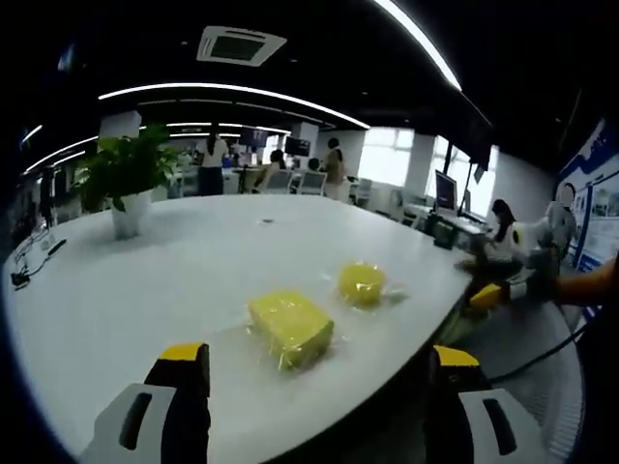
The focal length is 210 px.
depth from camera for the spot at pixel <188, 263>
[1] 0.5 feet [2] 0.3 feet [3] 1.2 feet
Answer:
3
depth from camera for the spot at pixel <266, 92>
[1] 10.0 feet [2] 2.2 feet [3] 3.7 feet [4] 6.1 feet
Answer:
1
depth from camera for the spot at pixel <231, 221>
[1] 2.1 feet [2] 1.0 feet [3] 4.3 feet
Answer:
1
